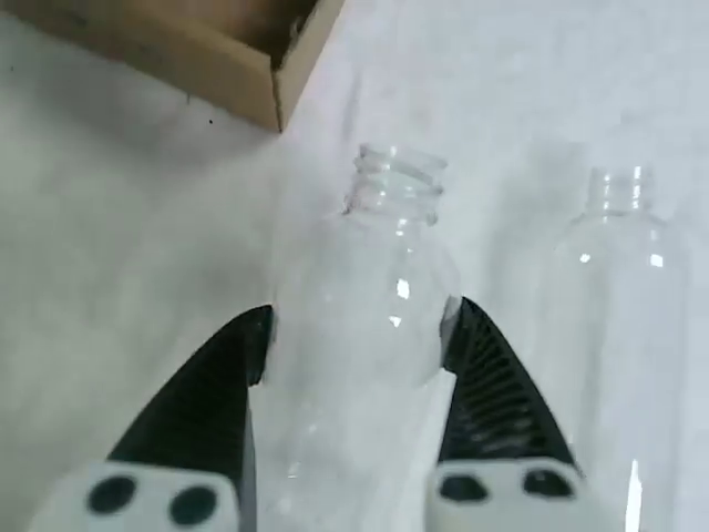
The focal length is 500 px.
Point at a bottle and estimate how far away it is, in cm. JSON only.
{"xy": [606, 368], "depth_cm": 18.3}
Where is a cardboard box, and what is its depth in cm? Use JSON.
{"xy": [239, 54], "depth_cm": 14.0}
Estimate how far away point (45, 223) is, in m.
0.167
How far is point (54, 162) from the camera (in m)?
0.170
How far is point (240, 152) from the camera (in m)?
0.176
